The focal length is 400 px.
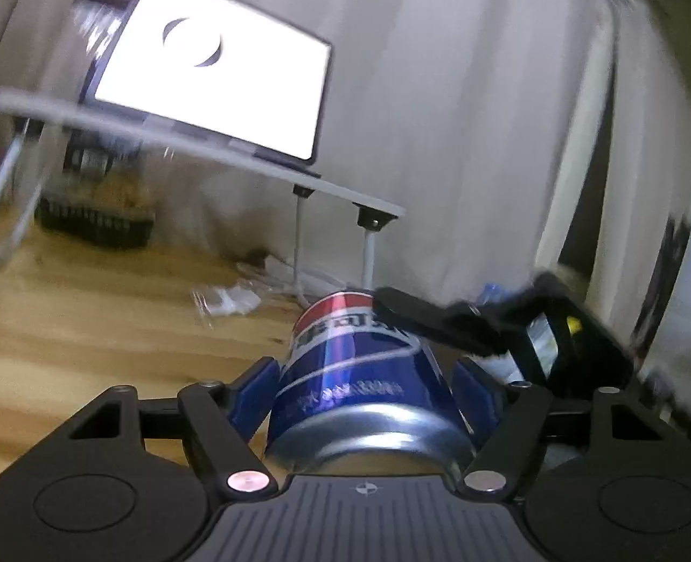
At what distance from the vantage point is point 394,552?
0.046m

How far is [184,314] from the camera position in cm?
47.9

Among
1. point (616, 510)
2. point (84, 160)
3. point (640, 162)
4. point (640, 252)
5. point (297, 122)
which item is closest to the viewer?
point (616, 510)

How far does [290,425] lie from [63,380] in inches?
10.86

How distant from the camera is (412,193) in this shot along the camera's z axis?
0.870 meters

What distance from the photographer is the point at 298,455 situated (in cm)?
9.3

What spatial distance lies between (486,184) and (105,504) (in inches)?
40.39

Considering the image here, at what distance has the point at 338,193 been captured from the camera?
409 millimetres

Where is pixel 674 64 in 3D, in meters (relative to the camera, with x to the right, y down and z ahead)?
(1.778, -1.174, 1.394)

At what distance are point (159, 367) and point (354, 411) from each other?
315mm

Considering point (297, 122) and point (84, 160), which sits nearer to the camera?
point (297, 122)

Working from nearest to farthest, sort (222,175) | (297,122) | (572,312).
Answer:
1. (572,312)
2. (297,122)
3. (222,175)

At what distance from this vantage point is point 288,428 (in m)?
0.096

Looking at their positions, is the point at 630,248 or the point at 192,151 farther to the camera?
the point at 630,248

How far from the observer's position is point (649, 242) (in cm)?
156.0

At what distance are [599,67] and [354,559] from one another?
1565 mm

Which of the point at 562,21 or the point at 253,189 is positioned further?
the point at 562,21

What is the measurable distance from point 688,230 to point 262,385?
286.2 centimetres

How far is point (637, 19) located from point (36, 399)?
2.128 m

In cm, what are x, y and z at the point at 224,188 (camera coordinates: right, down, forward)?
(-23.0, -17.4, 72.7)

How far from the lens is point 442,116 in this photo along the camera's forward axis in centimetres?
84.0

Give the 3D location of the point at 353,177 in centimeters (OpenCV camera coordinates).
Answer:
(1.5, -20.9, 79.9)

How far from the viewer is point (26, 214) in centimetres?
44.9
